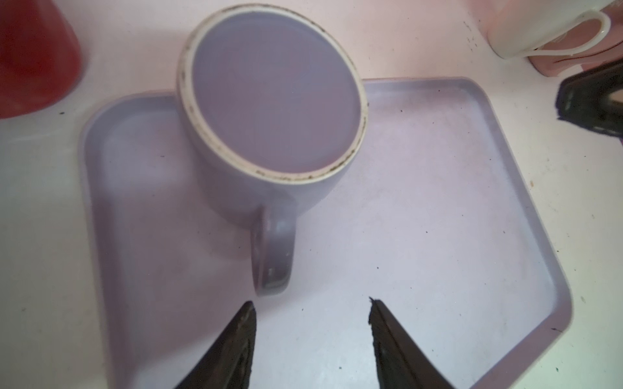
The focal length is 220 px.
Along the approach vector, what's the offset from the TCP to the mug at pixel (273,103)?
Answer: 2.9 cm from the fingertips.
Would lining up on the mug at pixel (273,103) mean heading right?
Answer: No.
